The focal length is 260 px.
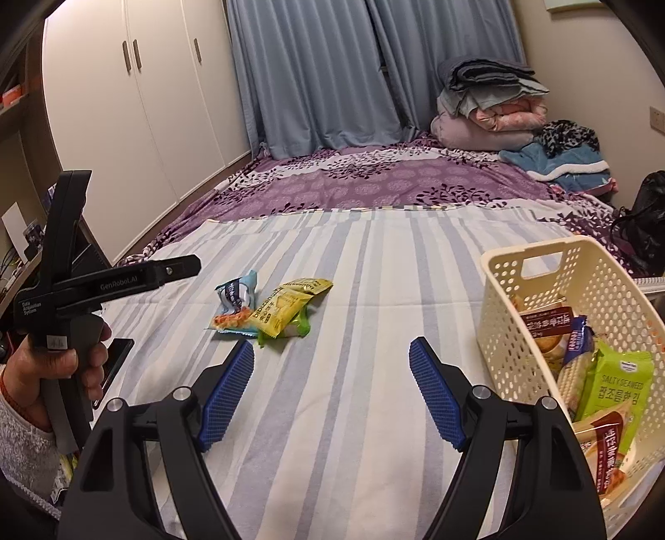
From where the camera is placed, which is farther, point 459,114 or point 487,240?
point 459,114

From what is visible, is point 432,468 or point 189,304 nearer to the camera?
point 432,468

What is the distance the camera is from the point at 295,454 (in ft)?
0.628

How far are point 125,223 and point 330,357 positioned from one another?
0.899m

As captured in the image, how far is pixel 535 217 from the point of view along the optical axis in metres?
0.554

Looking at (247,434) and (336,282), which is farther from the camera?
(336,282)

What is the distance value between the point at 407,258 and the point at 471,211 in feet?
1.253

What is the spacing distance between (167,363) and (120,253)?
659 mm

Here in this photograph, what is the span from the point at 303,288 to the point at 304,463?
8.66 inches

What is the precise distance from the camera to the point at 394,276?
14.57 inches

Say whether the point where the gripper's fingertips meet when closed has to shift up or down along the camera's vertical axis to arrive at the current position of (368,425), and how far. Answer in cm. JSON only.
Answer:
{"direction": "down", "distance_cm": 10.4}

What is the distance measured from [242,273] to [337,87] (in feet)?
4.351

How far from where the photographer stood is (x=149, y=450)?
0.629 ft

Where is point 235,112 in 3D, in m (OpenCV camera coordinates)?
(-0.591, -0.998, 1.267)

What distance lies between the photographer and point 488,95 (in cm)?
81.6

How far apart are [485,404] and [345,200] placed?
0.817 m

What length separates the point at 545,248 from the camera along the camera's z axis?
20.0cm

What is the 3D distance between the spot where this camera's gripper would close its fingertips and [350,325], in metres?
0.187

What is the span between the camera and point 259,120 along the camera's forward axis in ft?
4.484

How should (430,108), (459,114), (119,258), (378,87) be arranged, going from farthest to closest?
1. (430,108)
2. (378,87)
3. (459,114)
4. (119,258)

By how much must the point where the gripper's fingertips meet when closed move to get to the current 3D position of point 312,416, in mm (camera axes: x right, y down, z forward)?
(-20, 104, 94)

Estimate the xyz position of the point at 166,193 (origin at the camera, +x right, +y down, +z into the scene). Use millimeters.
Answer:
(-699, -341, 876)

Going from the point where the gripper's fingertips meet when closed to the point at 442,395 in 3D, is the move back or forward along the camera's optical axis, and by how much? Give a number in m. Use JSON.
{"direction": "back", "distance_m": 0.053}

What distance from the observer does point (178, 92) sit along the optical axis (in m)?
0.806

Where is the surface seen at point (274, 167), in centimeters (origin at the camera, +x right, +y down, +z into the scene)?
(-33.1, -61.5, 136.3)

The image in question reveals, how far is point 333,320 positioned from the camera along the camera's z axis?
1.070ft

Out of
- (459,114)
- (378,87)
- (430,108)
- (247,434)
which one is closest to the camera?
(247,434)
